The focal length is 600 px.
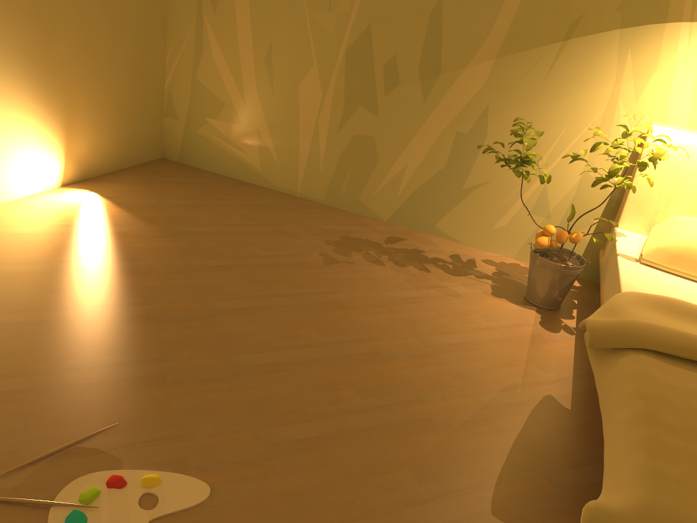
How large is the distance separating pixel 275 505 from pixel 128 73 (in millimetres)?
2858

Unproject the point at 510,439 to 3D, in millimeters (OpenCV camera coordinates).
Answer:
(526, 577, 1957)

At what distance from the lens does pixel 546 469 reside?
1854 mm

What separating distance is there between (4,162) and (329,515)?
2397mm

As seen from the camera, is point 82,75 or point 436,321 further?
point 82,75

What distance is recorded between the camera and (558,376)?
2.36 m

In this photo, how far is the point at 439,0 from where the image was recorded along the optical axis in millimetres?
3130

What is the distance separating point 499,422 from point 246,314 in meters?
1.04

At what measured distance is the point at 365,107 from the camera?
3459 millimetres

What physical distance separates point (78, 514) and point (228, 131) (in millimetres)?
2801

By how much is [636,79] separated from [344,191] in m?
1.67

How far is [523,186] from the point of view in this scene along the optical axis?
129 inches

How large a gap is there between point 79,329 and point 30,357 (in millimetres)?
213

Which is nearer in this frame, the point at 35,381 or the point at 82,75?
the point at 35,381

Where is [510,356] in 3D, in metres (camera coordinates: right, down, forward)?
(0.66, 0.38, 2.44)

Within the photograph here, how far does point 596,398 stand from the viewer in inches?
89.2

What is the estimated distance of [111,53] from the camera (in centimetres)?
337

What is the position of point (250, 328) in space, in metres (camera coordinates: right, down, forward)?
(-0.38, 0.26, 2.31)

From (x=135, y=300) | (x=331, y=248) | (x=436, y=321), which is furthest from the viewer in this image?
(x=331, y=248)

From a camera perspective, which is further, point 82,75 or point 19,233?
point 82,75

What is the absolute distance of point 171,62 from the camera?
150 inches

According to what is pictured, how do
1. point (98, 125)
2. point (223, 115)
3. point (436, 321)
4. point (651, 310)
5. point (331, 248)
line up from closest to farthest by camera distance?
point (651, 310)
point (436, 321)
point (331, 248)
point (98, 125)
point (223, 115)

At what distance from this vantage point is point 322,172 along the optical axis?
3.69 metres
